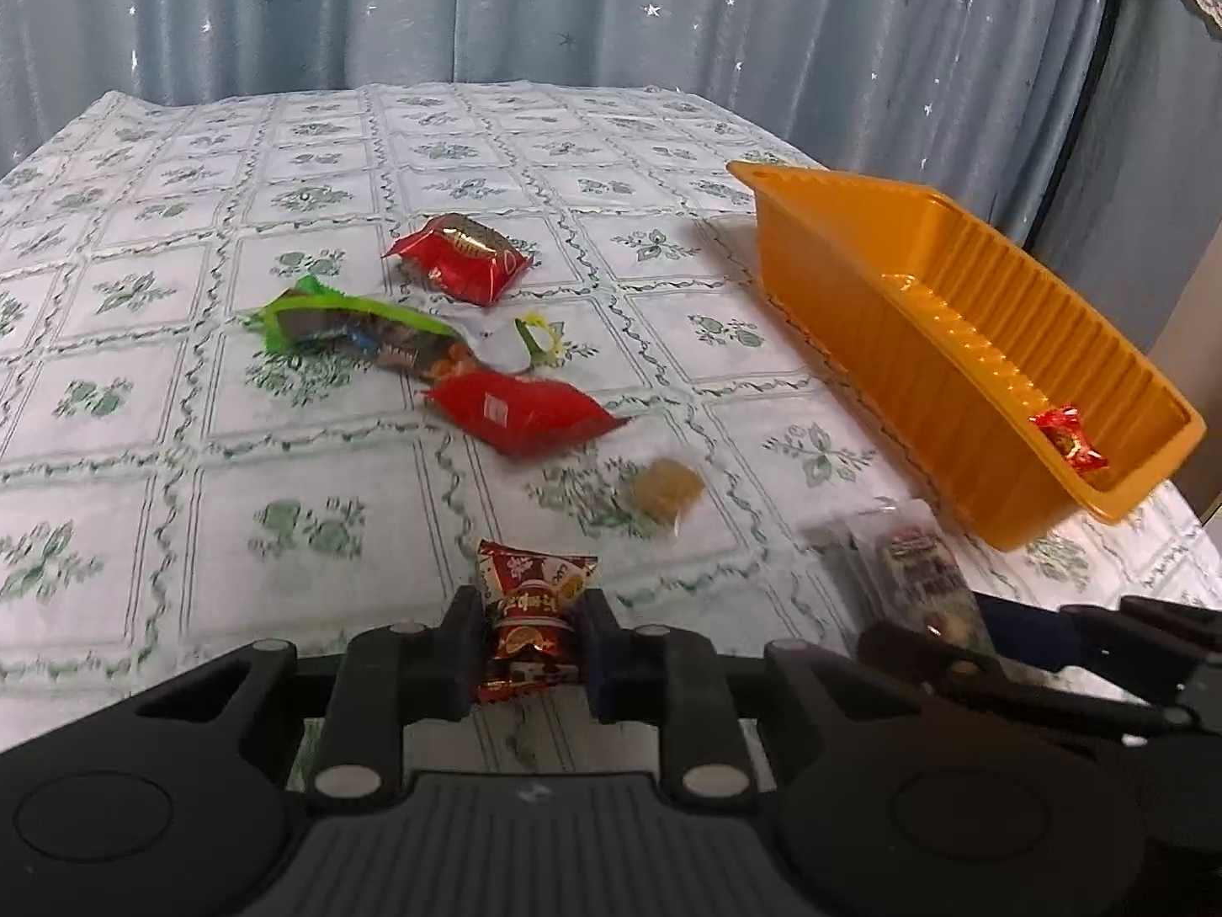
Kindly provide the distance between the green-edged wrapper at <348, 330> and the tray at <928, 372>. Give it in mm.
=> 239
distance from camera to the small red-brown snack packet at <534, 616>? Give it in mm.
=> 135
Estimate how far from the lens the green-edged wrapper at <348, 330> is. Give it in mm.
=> 241
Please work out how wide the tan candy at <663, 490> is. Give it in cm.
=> 2.3
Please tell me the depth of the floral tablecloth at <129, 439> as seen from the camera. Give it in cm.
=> 21.3
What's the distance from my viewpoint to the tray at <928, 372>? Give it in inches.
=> 8.7
